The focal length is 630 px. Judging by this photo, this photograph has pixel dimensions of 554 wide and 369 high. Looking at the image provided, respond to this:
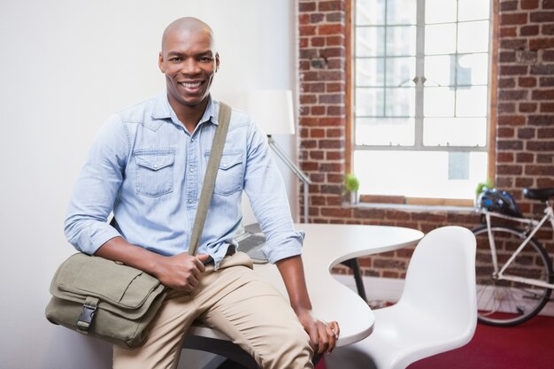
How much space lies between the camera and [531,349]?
336cm

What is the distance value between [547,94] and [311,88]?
4.85 feet

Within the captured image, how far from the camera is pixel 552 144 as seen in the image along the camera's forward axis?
3816 millimetres

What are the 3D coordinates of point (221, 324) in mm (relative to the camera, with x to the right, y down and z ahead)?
(-137, 347, 1555)

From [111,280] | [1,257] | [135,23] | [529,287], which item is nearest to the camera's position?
[111,280]

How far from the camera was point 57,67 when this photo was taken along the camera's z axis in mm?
1895

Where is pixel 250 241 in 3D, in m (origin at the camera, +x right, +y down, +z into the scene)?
(-0.11, 0.23, 2.57)

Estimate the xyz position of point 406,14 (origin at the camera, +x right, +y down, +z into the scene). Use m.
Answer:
(0.87, -1.14, 4.21)

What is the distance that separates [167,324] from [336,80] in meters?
2.94

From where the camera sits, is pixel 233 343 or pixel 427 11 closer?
pixel 233 343

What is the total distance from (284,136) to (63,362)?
2384 millimetres

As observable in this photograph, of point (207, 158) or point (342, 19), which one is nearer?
point (207, 158)

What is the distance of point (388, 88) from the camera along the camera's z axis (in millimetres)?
4297

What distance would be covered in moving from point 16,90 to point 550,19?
3.18 m

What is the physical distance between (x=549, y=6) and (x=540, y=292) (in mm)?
1731

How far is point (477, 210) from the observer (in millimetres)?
3904

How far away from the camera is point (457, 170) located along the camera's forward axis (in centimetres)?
423

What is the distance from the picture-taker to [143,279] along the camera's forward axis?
58.0 inches

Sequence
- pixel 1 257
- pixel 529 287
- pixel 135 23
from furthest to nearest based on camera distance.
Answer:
1. pixel 529 287
2. pixel 135 23
3. pixel 1 257

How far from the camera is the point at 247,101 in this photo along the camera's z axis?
3369 mm

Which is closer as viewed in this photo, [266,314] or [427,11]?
[266,314]

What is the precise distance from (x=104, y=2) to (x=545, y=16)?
2.74 meters

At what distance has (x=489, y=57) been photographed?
4.03 metres
